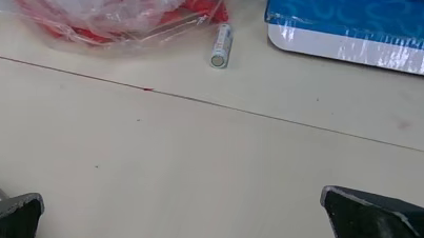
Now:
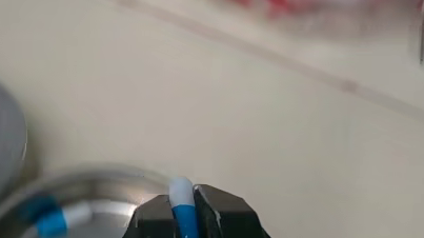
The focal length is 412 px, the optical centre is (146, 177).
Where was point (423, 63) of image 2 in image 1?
[212, 65]
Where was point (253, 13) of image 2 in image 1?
[77, 47]
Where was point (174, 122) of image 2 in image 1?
out of view
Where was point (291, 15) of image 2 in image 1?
[103, 44]
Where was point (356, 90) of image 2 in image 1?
[154, 91]
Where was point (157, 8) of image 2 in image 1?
out of view
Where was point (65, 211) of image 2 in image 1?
out of view
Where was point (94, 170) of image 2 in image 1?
out of view
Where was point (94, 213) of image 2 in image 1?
out of view
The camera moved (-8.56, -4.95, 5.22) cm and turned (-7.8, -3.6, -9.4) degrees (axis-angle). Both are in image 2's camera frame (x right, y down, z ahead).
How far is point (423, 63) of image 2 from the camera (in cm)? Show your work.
In image 1: (212, 65)
Lens distortion: too large to triangulate
Depth ~ 26.2 cm
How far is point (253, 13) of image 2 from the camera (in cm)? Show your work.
In image 1: (77, 47)
Lens distortion: small
Corrected for the turn = (77, 47) rotated by (7.8, 3.6, 9.4) degrees = (128, -25)
Parallax in x = 128 - 253 = -125 px
Pixels from centre = 128 - 146 = -18 px
Depth = (focal length * move right - pixels from centre * move ahead) / parallax = (412 * (-8.56) - (-18) * 5.22) / (-125) = (-3526.72 - (-93.96)) / (-125) = -3432.76 / (-125) = 27.5 cm
